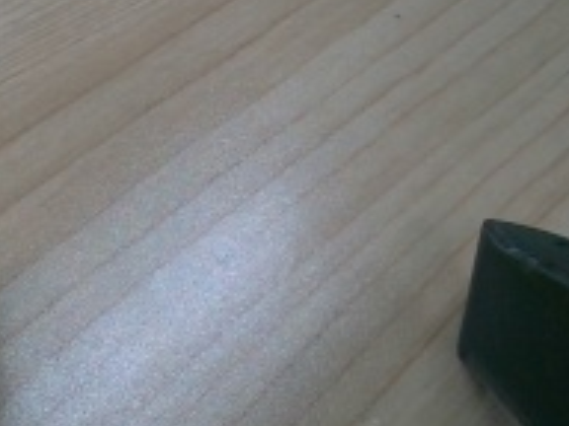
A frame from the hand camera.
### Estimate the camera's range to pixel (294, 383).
0.102 m.

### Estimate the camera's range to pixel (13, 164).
0.112 m.

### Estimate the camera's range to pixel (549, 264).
0.084 m.

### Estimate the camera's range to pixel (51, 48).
0.127 m.

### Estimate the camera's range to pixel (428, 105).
0.134 m.

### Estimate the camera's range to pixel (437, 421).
0.103 m.

